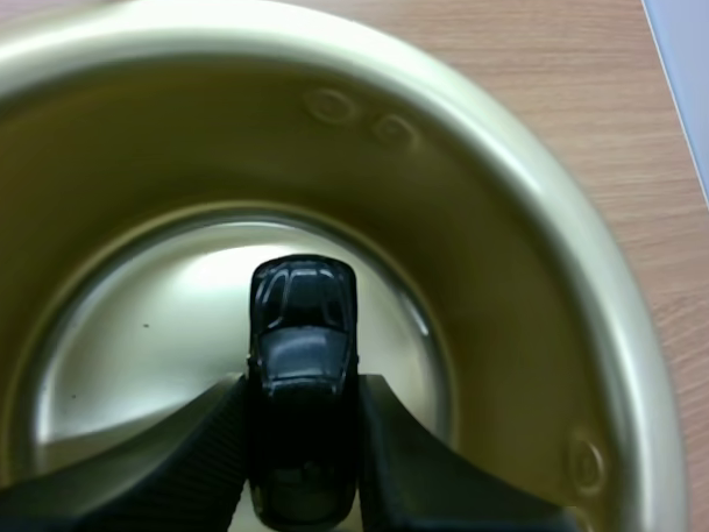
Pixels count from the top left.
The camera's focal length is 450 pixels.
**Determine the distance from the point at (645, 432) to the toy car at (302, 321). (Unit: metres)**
0.074 m.

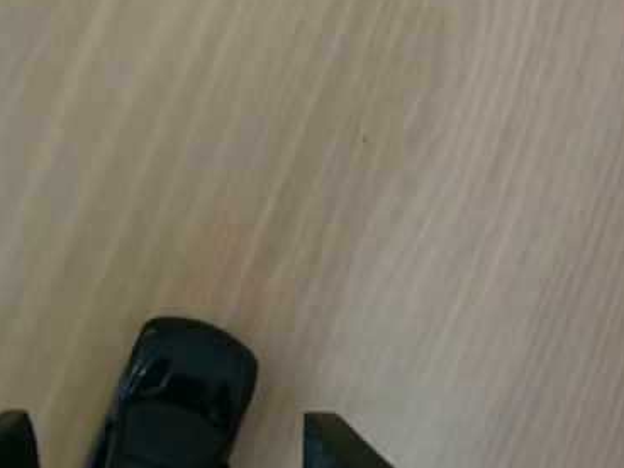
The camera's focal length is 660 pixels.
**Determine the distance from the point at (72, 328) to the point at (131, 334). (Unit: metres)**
0.013 m.

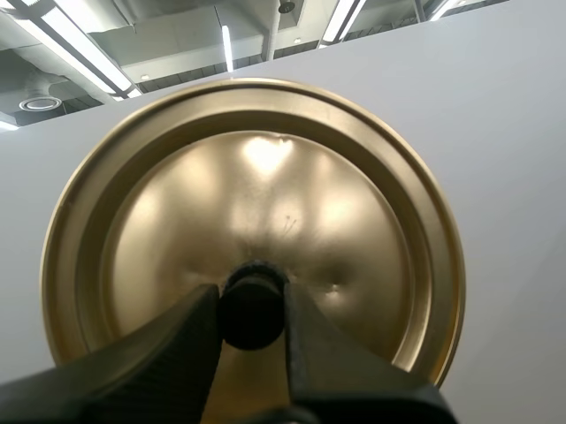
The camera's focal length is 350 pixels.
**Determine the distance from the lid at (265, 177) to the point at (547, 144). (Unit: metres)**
0.507 m.

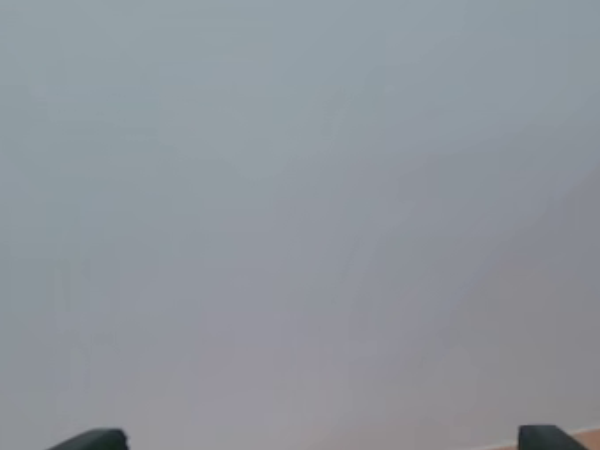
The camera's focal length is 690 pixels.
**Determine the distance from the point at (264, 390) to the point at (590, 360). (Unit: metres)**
0.203 m.

